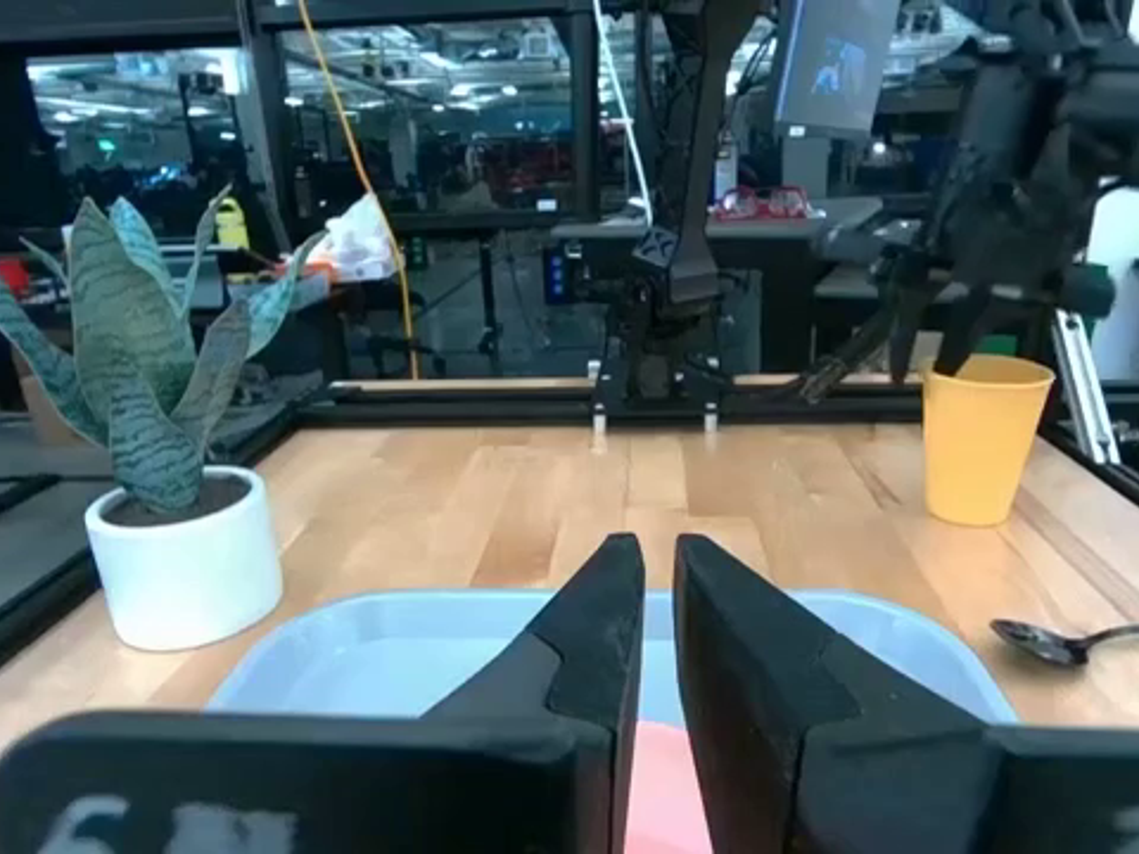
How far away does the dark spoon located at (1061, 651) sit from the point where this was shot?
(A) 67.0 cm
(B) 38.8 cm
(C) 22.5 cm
B
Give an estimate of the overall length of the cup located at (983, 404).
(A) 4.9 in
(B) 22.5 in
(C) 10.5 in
A
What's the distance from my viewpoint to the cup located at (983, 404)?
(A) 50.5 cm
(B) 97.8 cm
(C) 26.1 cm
A
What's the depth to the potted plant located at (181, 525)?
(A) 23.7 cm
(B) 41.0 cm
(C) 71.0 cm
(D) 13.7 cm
B
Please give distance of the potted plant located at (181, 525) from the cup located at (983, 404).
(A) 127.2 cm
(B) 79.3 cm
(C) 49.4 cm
C
